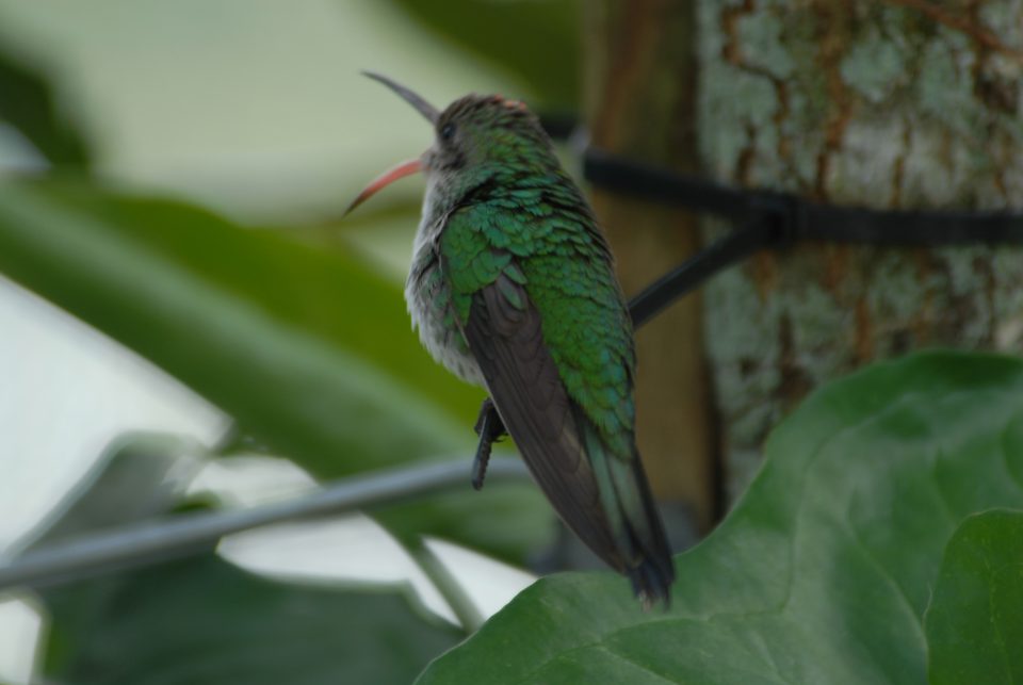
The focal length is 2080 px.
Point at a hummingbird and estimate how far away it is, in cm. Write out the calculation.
Location: (531, 324)
Opposite edges: (386, 77), (646, 605)
Size in the image = sqrt((646 - 386)^2 + (605 - 77)^2) = 589 px
Actual size: about 9.3 cm
Depth = focal length * actual size / size in the image = 2080 * 9.3 / 589 = 32.8 cm
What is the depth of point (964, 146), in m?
0.350
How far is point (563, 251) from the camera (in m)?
0.334
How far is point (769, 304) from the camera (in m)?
0.369
